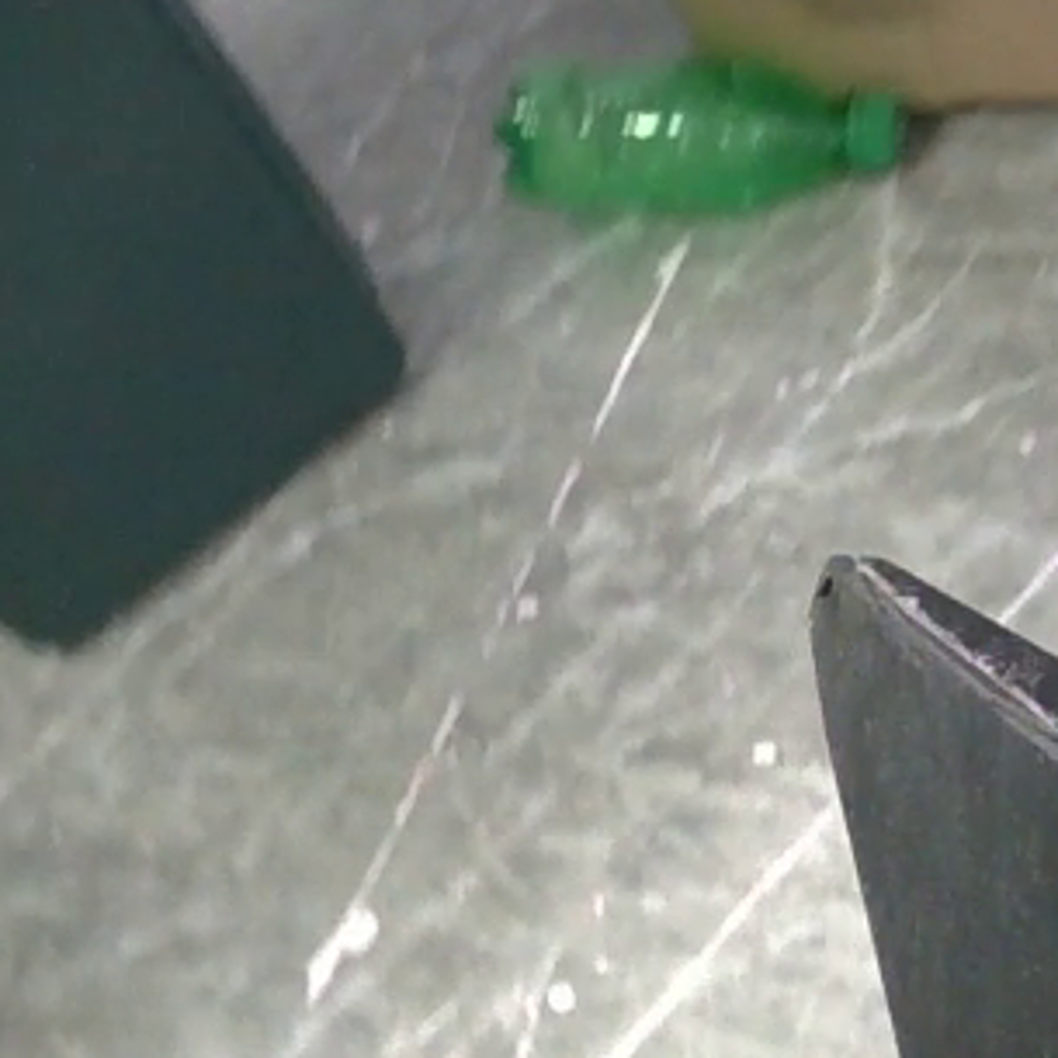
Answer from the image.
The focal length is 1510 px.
| true width of the green bottle at (709, 137) | 0.06m |
| distance from camera to the green bottle at (709, 137) | 0.60m |
